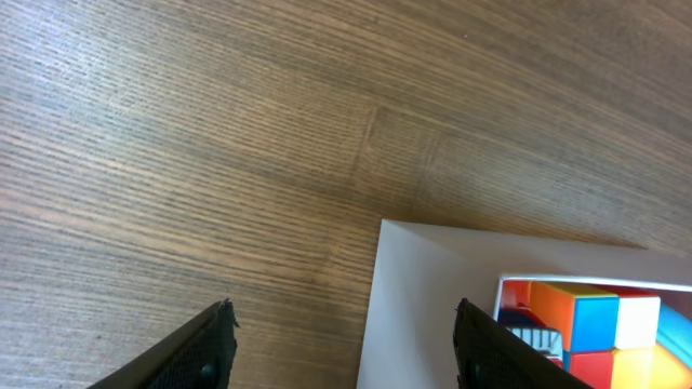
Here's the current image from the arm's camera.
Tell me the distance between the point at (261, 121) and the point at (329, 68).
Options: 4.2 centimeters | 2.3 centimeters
4.2 centimeters
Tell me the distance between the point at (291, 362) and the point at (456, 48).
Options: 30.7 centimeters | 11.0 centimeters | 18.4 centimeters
18.4 centimeters
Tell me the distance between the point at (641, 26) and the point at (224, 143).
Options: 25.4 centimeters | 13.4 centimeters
25.4 centimeters
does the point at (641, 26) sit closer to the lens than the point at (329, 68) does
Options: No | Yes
No
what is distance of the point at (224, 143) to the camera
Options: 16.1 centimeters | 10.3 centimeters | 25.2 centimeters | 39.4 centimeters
16.1 centimeters
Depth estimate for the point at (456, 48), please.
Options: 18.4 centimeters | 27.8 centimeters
18.4 centimeters
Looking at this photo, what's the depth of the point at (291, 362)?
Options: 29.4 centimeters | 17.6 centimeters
17.6 centimeters
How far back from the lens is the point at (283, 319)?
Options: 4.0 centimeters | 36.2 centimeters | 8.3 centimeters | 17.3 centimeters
17.3 centimeters
